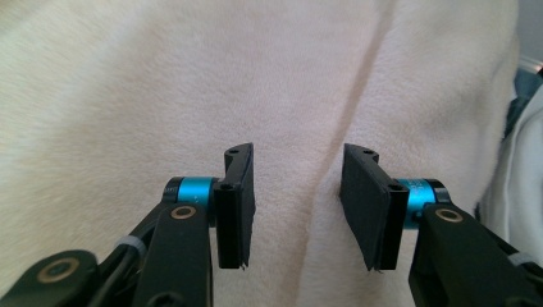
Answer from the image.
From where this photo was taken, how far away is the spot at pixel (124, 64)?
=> In camera coordinates, the spot at pixel (124, 64) has a depth of 16.3 centimetres.
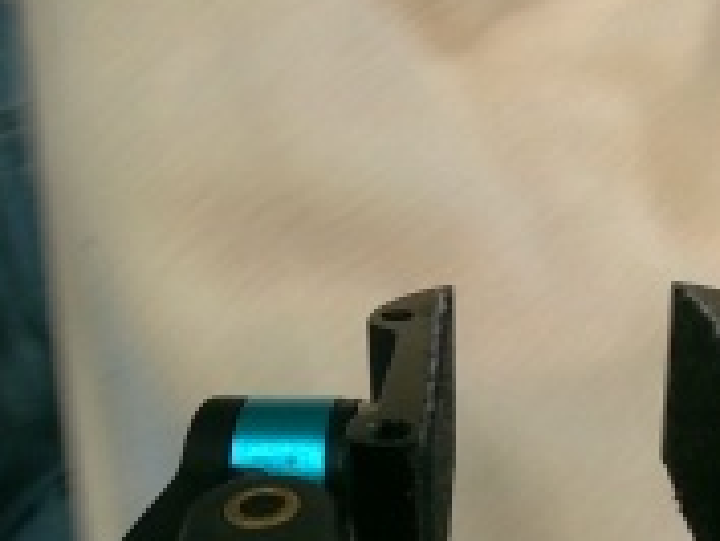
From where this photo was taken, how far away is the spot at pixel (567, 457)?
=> In camera coordinates, the spot at pixel (567, 457) has a depth of 20.8 centimetres.
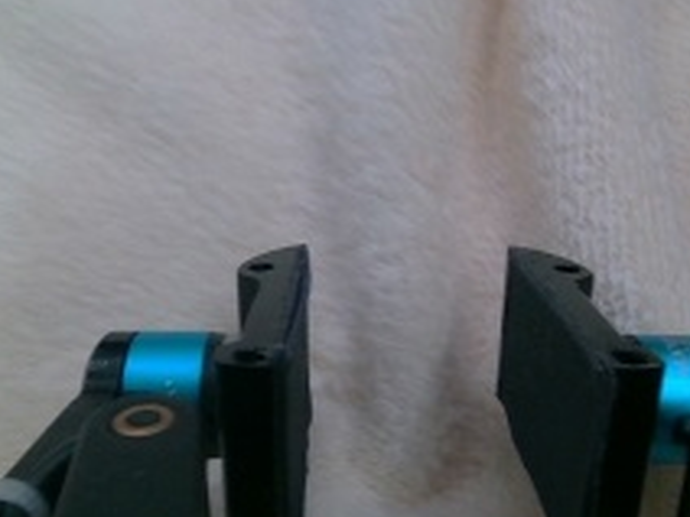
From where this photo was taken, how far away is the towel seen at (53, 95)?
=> In camera coordinates, the towel seen at (53, 95) has a depth of 16.3 centimetres.
